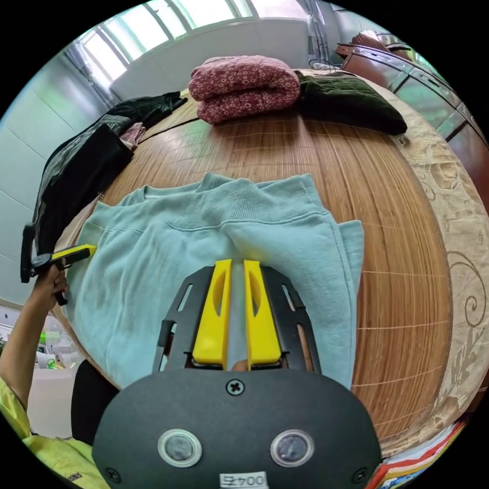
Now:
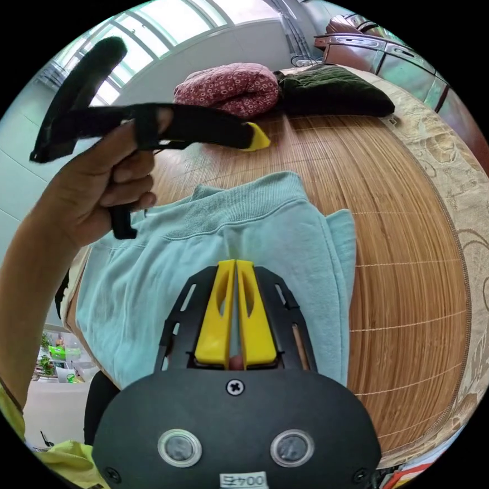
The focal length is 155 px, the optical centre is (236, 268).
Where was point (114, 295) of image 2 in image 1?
[106, 281]
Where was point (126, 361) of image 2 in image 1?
[121, 353]
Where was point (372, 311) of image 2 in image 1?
[369, 312]
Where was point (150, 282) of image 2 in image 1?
[153, 270]
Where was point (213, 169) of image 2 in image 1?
[223, 157]
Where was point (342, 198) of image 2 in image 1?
[350, 207]
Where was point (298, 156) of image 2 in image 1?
[312, 159]
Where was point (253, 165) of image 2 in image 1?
[266, 160]
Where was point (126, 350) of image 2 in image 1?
[120, 342]
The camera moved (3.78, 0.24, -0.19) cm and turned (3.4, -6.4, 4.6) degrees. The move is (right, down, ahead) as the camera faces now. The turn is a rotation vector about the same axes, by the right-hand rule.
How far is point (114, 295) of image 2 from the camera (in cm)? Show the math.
Match in image 1: (106, 281)
Lens distortion: too large to triangulate
Depth ≈ 25.8 cm
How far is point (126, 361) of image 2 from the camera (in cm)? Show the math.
Match in image 1: (121, 353)
Lens distortion: too large to triangulate
Depth ≈ 19.6 cm
